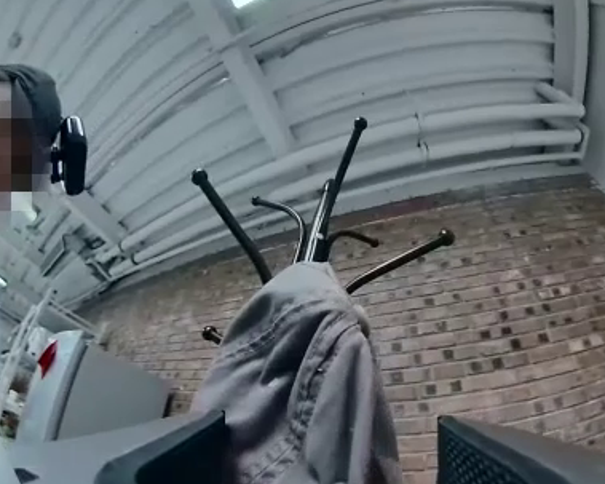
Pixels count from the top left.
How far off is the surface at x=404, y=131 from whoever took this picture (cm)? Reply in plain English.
Approximately 114.1cm.
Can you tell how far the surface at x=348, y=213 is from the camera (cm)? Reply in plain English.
Around 151.5cm.
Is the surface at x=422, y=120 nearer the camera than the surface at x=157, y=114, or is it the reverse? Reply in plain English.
Closer: the surface at x=422, y=120
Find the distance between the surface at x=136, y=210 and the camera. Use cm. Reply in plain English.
The depth is 205.5cm.
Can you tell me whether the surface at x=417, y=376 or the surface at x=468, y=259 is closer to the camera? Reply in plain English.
The surface at x=417, y=376 is nearer.
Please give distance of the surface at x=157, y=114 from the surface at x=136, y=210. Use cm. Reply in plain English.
roughly 95.4cm
